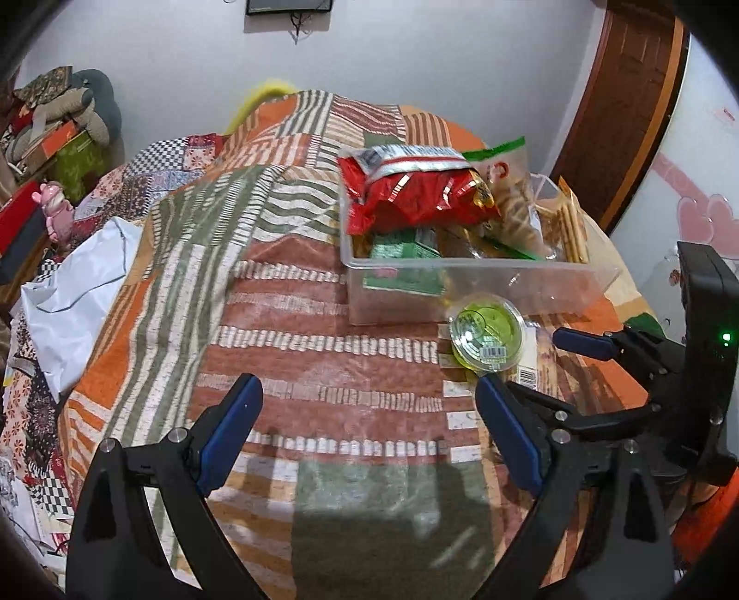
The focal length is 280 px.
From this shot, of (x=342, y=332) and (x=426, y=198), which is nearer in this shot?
(x=426, y=198)

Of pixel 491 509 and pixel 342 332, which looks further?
pixel 342 332

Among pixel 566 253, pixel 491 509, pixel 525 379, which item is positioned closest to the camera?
pixel 491 509

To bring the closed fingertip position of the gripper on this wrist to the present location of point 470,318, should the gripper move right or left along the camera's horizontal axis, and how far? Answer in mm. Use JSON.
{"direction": "right", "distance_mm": 67}

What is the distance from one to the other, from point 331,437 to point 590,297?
10.37 inches

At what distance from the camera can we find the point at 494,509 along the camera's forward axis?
0.119 metres

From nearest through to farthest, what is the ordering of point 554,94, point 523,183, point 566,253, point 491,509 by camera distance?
1. point 491,509
2. point 523,183
3. point 566,253
4. point 554,94

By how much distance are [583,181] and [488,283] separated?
7.257 feet

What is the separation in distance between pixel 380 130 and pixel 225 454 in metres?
0.675

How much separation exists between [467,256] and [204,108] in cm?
152.3

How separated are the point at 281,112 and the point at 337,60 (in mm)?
872

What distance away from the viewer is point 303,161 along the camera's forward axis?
0.446m

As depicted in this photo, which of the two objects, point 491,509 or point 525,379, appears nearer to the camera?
point 491,509

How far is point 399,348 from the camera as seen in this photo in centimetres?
19.8

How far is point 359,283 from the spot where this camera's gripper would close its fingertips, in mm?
60

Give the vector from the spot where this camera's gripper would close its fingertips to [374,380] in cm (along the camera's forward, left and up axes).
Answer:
(4.9, -0.3, -1.9)

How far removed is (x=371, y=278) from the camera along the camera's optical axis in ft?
0.548

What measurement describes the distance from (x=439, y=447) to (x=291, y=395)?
9.7 cm

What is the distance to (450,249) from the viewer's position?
23.2 centimetres

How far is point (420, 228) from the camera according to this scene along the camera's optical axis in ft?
0.619

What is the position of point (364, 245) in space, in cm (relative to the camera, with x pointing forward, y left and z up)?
(18.6, 0.4, 3.5)

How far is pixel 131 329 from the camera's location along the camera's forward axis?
0.637ft

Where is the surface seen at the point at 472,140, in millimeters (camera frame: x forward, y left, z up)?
(634, -269, 418)

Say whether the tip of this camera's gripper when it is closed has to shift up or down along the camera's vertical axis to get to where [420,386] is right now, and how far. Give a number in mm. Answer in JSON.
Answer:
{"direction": "down", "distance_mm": 23}

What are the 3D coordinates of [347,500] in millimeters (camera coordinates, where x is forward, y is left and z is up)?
(125, 13, -110)

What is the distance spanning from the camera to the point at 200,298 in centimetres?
21.9

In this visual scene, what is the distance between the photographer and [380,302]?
190mm
